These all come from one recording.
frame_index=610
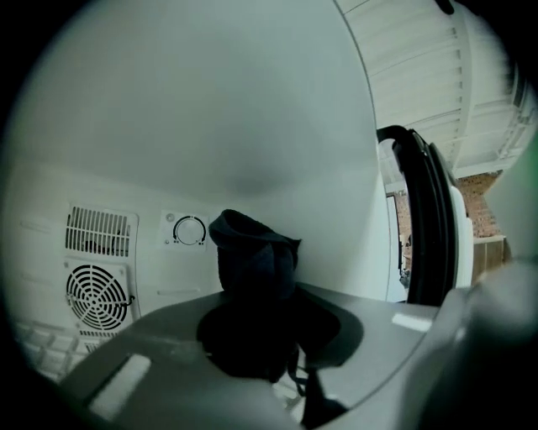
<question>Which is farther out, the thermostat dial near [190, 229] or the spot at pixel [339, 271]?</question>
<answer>The thermostat dial near [190, 229]</answer>
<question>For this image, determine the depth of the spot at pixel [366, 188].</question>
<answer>7.8 cm</answer>
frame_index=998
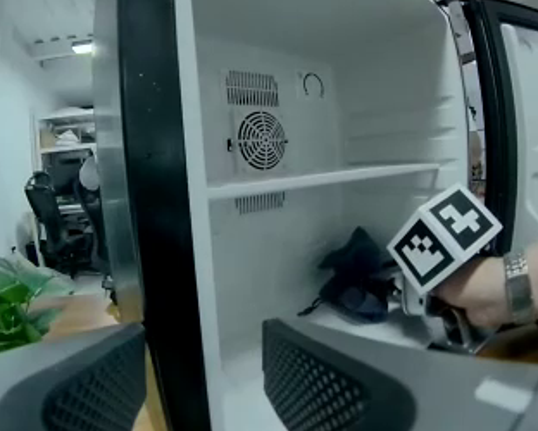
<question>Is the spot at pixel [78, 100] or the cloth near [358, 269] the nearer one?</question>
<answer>The cloth near [358, 269]</answer>
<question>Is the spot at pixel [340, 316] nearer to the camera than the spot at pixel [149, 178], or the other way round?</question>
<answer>The spot at pixel [149, 178]</answer>
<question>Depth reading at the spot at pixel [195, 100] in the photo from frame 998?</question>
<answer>8.7 cm</answer>
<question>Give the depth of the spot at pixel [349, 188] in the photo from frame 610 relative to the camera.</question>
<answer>8.5 cm</answer>
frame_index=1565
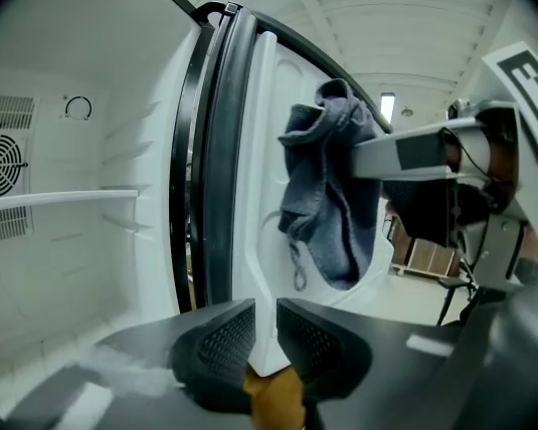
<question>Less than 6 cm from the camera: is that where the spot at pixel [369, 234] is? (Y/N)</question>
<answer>N</answer>
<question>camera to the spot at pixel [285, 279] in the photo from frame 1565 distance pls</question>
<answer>18.8 cm</answer>
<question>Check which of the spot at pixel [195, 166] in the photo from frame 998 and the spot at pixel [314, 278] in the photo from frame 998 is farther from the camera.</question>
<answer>The spot at pixel [314, 278] in the photo from frame 998</answer>
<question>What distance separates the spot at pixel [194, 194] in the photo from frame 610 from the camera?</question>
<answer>15.2 cm</answer>
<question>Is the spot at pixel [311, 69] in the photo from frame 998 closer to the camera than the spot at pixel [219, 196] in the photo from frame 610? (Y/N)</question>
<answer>N</answer>
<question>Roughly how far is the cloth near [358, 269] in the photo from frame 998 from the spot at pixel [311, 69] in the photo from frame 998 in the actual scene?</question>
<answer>32.6 cm</answer>
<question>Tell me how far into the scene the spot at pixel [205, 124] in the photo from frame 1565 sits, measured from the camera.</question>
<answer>10.3 cm</answer>
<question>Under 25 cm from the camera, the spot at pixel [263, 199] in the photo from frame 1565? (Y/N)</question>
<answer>Y</answer>
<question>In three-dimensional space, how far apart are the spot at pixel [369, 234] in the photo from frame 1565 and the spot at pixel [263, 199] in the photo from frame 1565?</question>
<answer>10.8 cm</answer>
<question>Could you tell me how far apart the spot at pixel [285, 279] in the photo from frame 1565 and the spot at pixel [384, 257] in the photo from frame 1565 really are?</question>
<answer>26.9 cm</answer>
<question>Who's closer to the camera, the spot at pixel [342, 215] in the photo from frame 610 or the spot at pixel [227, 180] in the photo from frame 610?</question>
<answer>The spot at pixel [342, 215] in the photo from frame 610</answer>
